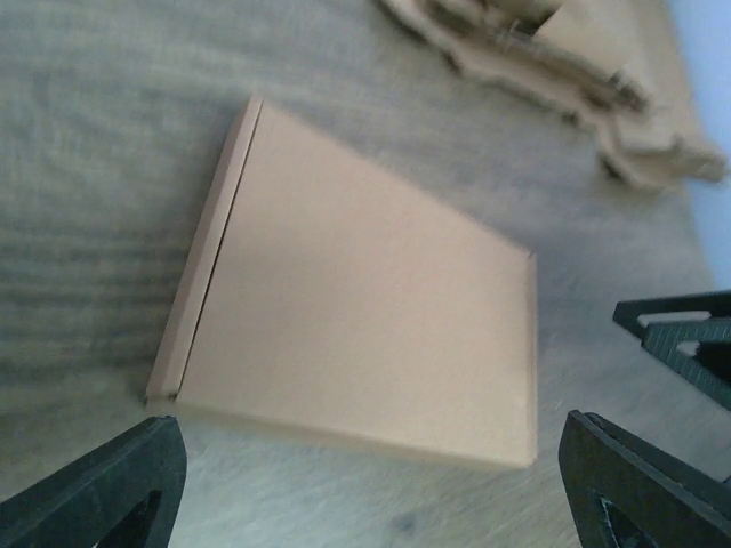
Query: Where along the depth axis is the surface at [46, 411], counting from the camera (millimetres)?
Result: 151mm.
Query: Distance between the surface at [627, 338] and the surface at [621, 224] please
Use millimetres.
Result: 128mm.
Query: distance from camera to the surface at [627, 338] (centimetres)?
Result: 41.7cm.
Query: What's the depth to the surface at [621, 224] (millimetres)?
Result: 471mm.
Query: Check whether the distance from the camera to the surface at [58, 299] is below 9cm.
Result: No.
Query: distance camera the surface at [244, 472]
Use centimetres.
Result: 18.5cm.
